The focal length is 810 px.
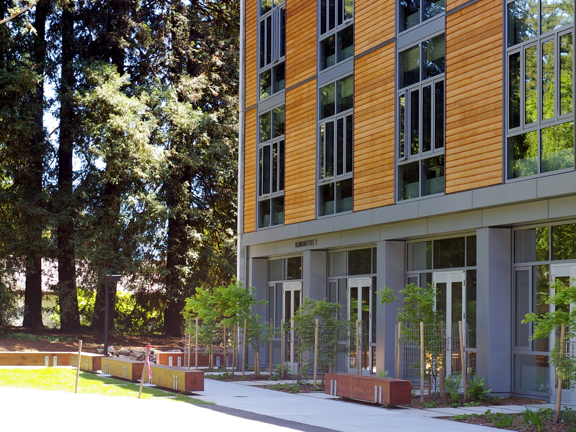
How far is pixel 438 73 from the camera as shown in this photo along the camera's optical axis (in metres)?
18.9

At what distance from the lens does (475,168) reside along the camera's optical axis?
17.2 m

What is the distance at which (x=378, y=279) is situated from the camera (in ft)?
68.7

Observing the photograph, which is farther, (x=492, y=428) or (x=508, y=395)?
(x=508, y=395)

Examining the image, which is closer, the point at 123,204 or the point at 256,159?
the point at 256,159

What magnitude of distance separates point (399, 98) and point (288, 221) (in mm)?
6413

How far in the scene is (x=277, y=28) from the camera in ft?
86.7

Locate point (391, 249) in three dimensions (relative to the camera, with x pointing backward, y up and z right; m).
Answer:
(-20.87, -0.86, 2.64)

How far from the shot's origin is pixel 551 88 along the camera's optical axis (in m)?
15.5

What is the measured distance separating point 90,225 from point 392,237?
1778cm

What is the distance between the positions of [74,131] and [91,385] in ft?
60.6

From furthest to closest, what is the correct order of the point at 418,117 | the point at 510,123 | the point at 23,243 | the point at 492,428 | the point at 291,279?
the point at 23,243 > the point at 291,279 > the point at 418,117 > the point at 510,123 > the point at 492,428

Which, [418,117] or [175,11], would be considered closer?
[418,117]

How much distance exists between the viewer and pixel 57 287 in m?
36.3

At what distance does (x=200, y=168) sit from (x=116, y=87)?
17.6 feet

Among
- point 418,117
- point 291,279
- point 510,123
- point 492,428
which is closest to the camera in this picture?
point 492,428

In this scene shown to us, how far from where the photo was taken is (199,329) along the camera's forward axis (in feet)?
80.2

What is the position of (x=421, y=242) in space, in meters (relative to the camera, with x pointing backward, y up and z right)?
(-20.53, -0.67, 3.35)

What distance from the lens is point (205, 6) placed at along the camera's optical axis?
41.2 metres

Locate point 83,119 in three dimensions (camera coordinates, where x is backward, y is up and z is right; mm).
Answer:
(-34954, 4196, -8834)

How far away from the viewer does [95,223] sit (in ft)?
116

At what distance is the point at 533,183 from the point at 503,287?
9.12 ft

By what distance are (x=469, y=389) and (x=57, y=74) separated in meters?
27.7
